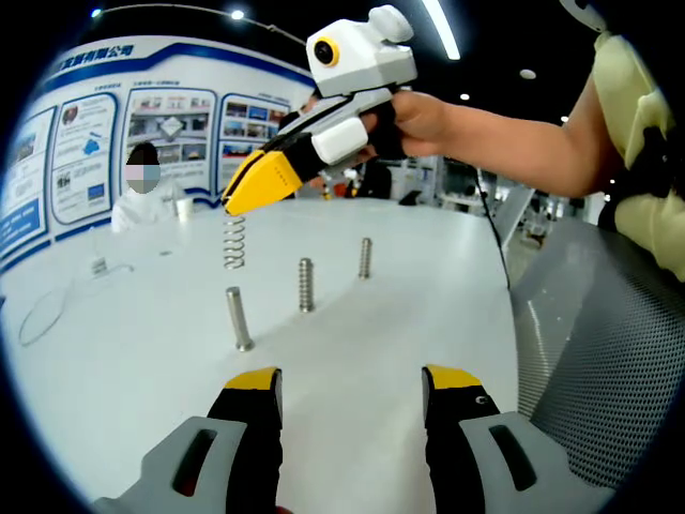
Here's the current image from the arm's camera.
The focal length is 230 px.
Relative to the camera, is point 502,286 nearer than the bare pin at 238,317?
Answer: No.
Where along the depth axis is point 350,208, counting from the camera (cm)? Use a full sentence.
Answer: The camera is separated from point 350,208 by 105.5 centimetres.
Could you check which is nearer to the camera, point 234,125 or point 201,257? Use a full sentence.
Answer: In the comparison between point 234,125 and point 201,257, the closer to the camera is point 201,257.
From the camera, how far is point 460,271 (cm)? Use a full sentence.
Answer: From where the picture was taken, point 460,271 is about 38.6 centimetres away.
